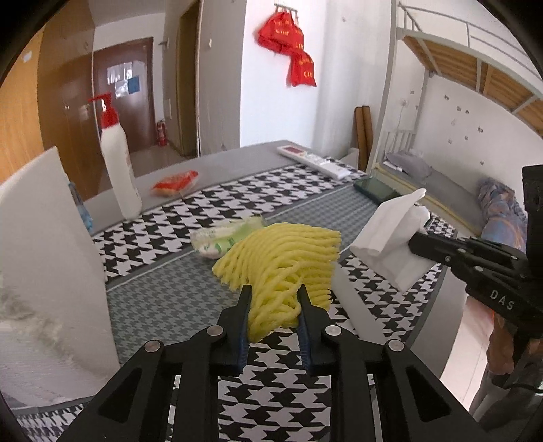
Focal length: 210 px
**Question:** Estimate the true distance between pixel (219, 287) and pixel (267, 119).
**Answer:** about 1.42 m

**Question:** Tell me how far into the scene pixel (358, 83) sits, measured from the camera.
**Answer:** about 1.59 m

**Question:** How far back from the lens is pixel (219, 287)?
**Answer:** about 0.20 m

